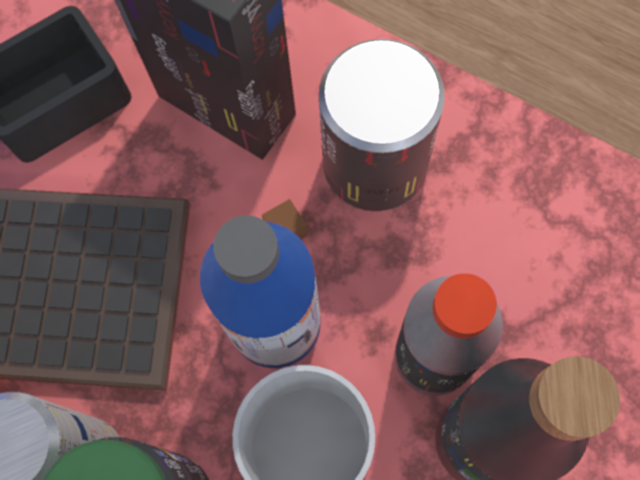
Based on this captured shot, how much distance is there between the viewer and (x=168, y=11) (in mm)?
460

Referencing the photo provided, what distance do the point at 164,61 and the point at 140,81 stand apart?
8.7 cm

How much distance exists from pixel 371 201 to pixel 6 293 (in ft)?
0.82

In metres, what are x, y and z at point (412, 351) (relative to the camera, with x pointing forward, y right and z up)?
(0.454, 0.050, -0.061)

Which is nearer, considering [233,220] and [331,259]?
[233,220]

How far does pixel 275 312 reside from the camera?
425mm

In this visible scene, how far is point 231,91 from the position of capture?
0.51 m

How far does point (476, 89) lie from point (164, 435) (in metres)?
0.33

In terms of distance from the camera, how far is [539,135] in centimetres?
59.5

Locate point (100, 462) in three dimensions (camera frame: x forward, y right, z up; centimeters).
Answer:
(39.3, -10.3, -10.5)

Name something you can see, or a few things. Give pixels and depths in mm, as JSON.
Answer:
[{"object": "bottle", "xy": [262, 291], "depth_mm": 411}]

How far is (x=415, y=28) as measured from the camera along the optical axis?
1399 mm

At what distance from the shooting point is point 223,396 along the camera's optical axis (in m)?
0.55

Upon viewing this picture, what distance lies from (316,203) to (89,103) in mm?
172

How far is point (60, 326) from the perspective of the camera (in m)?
0.55

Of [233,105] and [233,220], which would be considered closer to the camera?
[233,220]

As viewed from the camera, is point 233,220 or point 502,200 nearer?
point 233,220

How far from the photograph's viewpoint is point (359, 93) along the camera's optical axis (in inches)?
19.15
